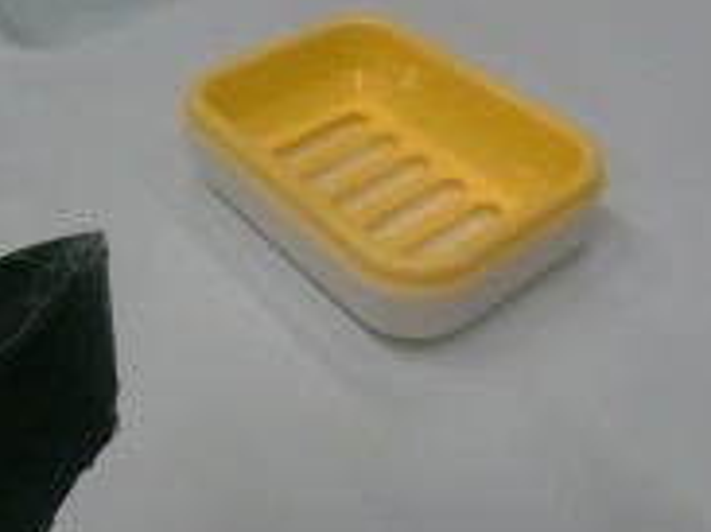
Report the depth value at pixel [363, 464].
About 22.9 cm from the camera.
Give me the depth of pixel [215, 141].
28.0 cm.
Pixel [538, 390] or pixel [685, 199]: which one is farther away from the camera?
My answer is pixel [685, 199].
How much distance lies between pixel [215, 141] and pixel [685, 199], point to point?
Estimated: 16.9 cm.
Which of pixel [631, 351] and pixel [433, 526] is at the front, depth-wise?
Pixel [433, 526] sits closer.
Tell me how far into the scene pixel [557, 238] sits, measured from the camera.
Around 25.2 cm.
